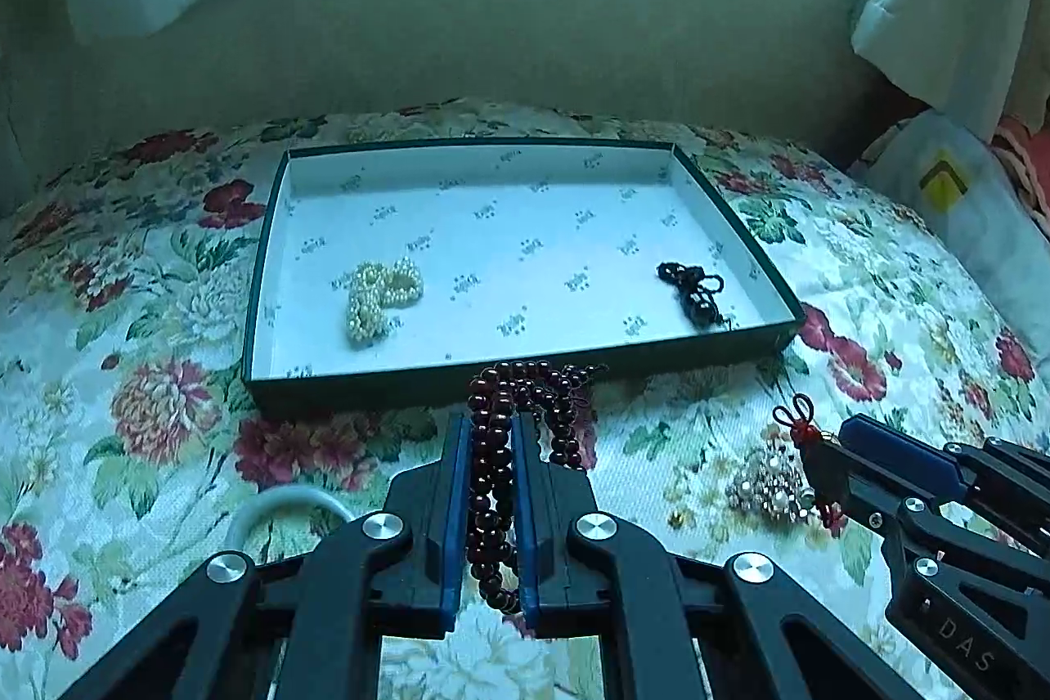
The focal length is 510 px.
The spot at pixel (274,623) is 145 millimetres above the bed.
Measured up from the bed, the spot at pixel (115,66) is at 65 millimetres.
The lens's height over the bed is 226 millimetres.
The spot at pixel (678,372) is 0 millimetres above the bed.
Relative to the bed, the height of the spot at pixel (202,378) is 0 millimetres.
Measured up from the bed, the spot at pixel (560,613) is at 151 millimetres.
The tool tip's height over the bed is 106 millimetres.
